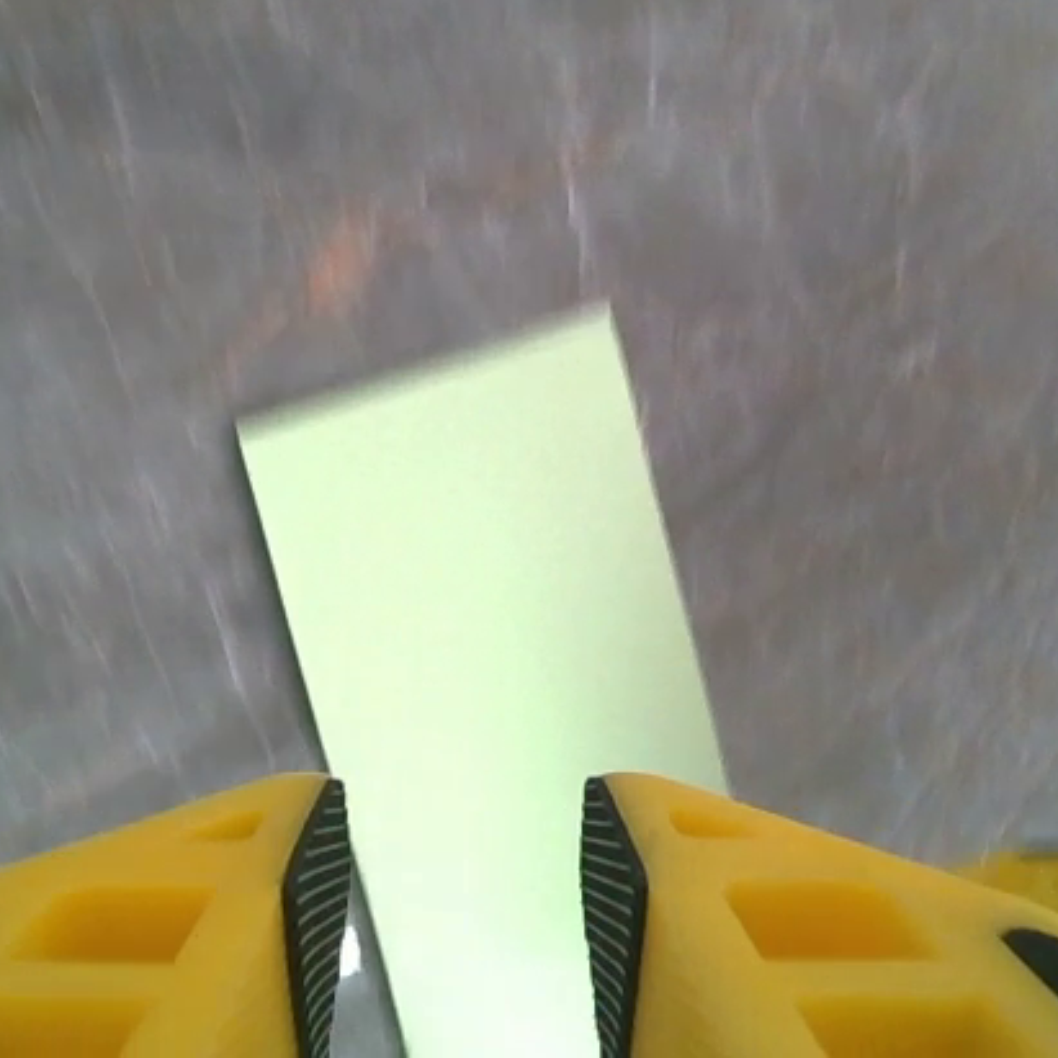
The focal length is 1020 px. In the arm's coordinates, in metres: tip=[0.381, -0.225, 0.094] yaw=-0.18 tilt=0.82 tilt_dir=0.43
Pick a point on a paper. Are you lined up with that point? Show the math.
Paper: at (477, 570)
Going straight down, the gripper lands at: (118, 664)
Error right in the picture ≈ 0.072 m
Error up in the picture ≈ 0.007 m
Picture right, in the arm's axes = (cos(yaw), sin(yaw)) = (cos(-0.18), sin(-0.18)) = (0.984, -0.179)
Picture up, in the arm's axes = (-sin(yaw), cos(yaw)) = (0.179, 0.984)
Move = error right · picture right + error up · picture up = 0.072 · (0.984, -0.179) + 0.007 · (0.179, 0.984) = (0.072, -0.006) m
Target = tip + move = (0.381, -0.225) + (0.072, -0.006) = (0.453, -0.231) m
Distance to move = √(0.072² + (-0.006)²) = 0.072 m
Lined up (within 0.02 m)? 0.072 ≥ 0.02, so no
